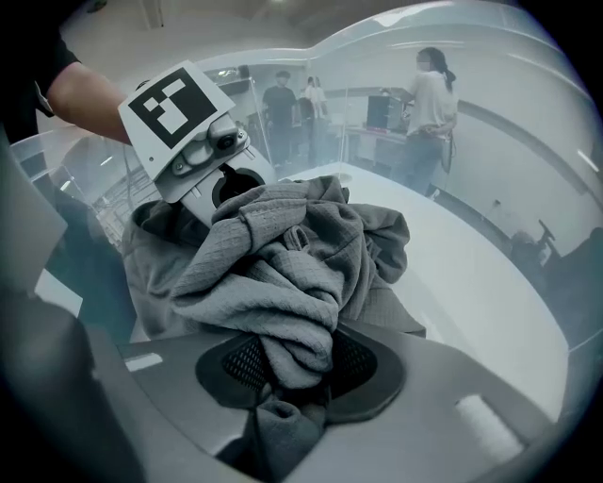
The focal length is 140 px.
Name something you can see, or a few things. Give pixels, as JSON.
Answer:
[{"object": "garment", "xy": [283, 293]}]

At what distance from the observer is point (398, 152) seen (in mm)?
564

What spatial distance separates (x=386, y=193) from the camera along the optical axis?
20.38 inches

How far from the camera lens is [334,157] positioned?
0.867 metres

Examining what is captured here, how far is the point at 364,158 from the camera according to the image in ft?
2.342

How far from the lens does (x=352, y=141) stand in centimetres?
72.3

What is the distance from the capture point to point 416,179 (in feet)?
1.764
